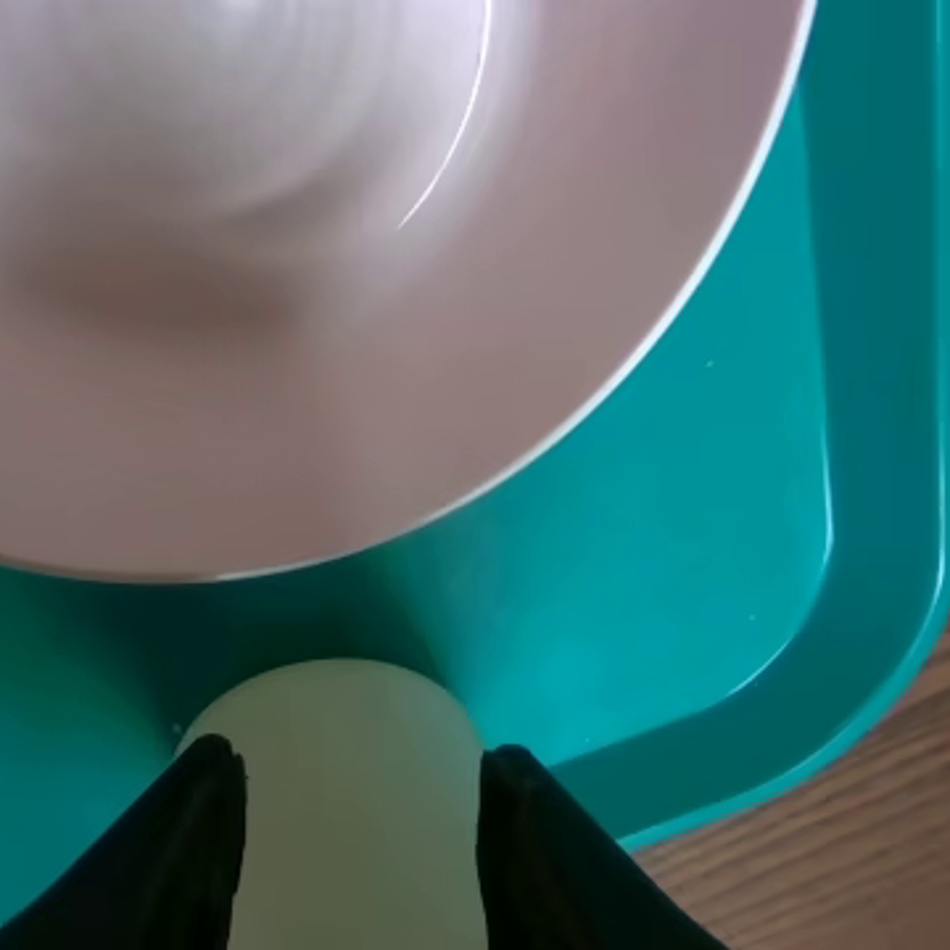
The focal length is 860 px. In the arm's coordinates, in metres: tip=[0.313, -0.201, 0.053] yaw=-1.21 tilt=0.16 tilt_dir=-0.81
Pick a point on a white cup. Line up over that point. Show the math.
White cup: pixel (320, 777)
Where the gripper would land: (309, 543)
Gap right in the image: about -0.002 m
Gap up in the image: about -0.017 m
Image right, in the arm's axes = (cos(yaw), sin(yaw)) = (cos(-1.21), sin(-1.21)) = (0.353, -0.936)
Image up, in the arm's axes = (-sin(yaw), cos(yaw)) = (0.936, 0.353)
Move = gap right * image right + gap up * image up = -0.002 * (0.353, -0.936) + (-0.017) * (0.936, 0.353) = (-0.017, -0.004) m
Goal = tip + move = (0.313, -0.201) + (-0.017, -0.004) = (0.296, -0.205) m
Length of the move = sqrt((-0.017)^2 + (-0.004)^2) = 0.017 m
Lined up already (within 0.02 m)? 0.017 < 0.02, so yes
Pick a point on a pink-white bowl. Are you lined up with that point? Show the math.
Pink-white bowl: pixel (178, 238)
Where the gripper would land: (309, 543)
Gap right in the image: about -0.018 m
Gap up in the image: about 0.053 m
Image right, in the arm's axes = (cos(yaw), sin(yaw)) = (cos(-1.21), sin(-1.21)) = (0.353, -0.936)
Image up, in the arm's axes = (-sin(yaw), cos(yaw)) = (0.936, 0.353)
Move = gap right * image right + gap up * image up = -0.018 * (0.353, -0.936) + 0.053 * (0.936, 0.353) = (0.043, 0.036) m
Goal = tip + move = (0.313, -0.201) + (0.043, 0.036) = (0.356, -0.165) m
Length of the move = sqrt(0.043^2 + 0.036^2) = 0.056 m
Lined up (within 0.02 m)? 0.056 >= 0.02, so no
